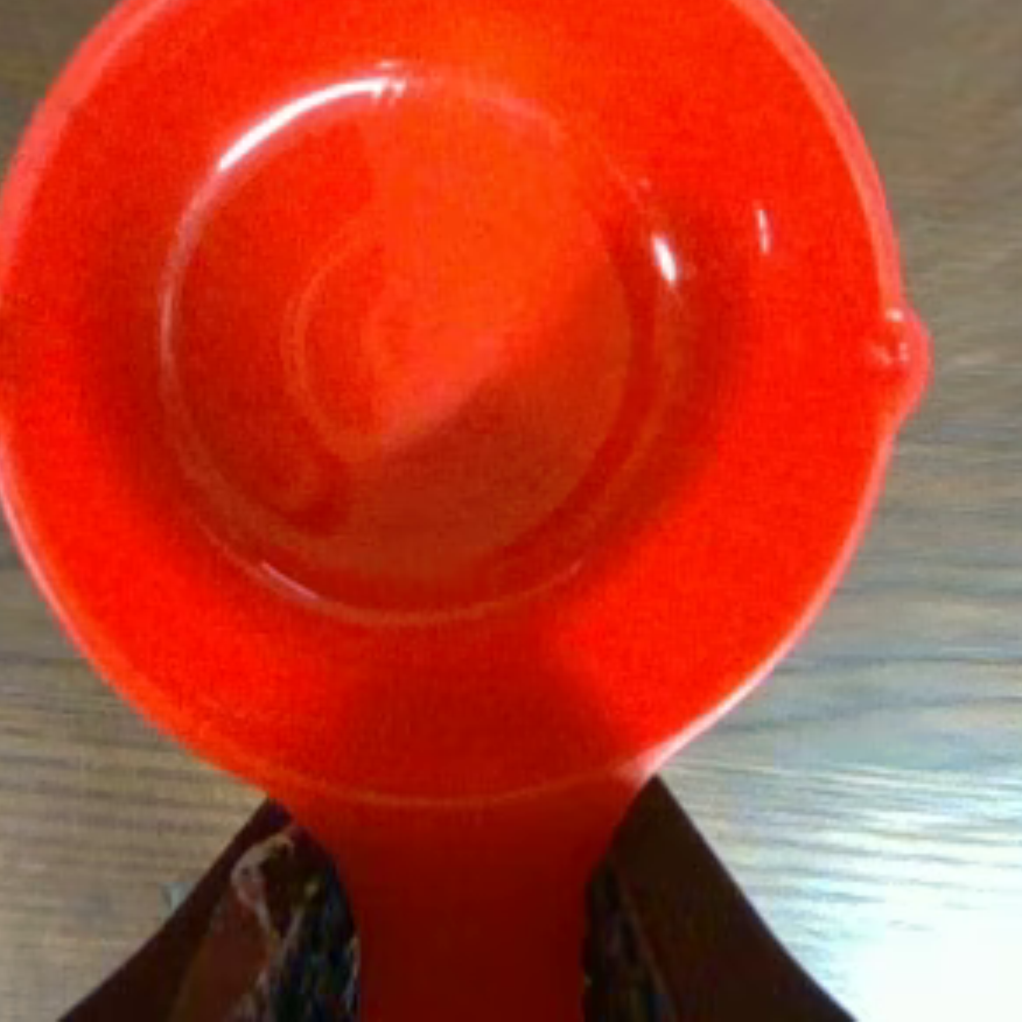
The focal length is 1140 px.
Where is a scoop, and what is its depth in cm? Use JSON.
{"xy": [435, 358], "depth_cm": 10.4}
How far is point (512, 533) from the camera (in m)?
0.105
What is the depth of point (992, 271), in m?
0.136
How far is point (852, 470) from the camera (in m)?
0.086
